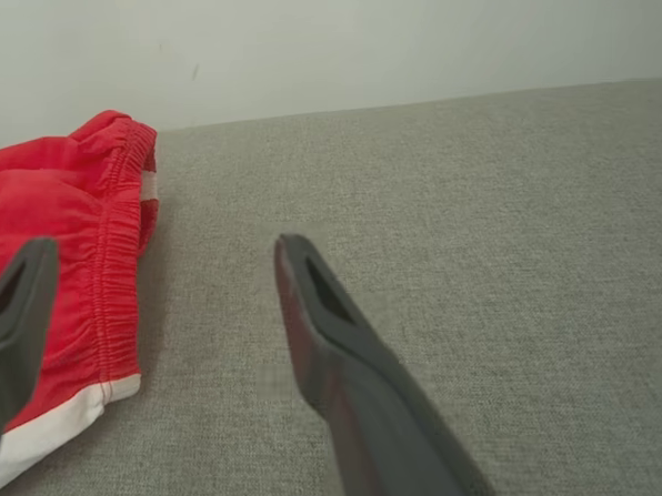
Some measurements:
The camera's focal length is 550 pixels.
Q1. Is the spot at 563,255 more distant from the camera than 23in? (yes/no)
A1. no

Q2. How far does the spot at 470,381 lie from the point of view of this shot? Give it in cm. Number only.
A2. 21.2

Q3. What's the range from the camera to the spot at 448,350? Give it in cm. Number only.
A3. 22.2

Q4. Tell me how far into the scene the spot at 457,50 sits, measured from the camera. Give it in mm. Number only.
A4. 559

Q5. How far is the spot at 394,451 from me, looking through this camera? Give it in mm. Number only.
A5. 71

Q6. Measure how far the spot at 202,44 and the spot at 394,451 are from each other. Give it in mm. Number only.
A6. 542

